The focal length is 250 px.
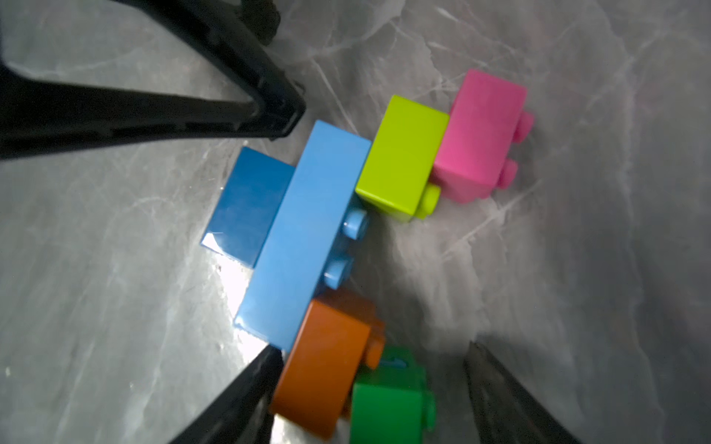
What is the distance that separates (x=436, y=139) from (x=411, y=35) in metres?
0.066

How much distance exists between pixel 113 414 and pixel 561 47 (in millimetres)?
236

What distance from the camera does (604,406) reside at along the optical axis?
9.3 centimetres

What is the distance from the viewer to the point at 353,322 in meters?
0.069

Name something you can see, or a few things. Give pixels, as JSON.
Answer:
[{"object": "dark blue brick", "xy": [246, 200]}]

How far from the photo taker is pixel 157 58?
11.7 cm

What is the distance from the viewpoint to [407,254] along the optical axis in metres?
0.102

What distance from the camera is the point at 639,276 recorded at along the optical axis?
0.318ft

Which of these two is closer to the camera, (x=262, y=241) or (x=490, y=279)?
(x=262, y=241)

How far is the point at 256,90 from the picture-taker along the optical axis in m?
0.068

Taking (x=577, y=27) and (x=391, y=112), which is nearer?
(x=391, y=112)

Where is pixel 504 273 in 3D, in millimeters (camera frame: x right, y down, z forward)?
(55, 22, 99)

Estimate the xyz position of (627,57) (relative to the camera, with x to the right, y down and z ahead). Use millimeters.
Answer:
(112, -64, 107)

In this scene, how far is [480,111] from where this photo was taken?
2.96 inches

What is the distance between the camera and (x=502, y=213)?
10.2 cm

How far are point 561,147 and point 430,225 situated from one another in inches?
2.46

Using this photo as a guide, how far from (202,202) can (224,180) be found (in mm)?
13
